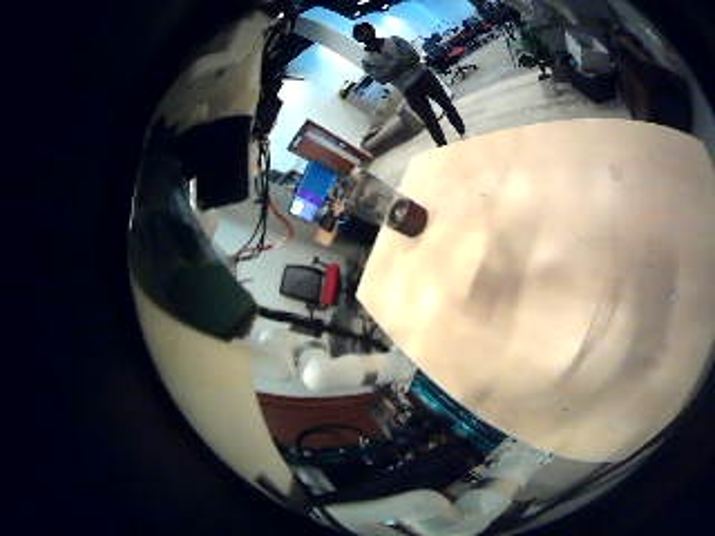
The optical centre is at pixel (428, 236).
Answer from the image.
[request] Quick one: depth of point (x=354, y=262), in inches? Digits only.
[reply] 103.1
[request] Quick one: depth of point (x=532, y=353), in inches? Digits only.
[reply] 9.1
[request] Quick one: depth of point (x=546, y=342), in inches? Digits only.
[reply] 8.8
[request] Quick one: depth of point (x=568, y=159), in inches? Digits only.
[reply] 11.6
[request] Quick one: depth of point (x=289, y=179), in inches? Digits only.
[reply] 94.5
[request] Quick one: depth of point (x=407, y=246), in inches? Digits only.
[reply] 23.1
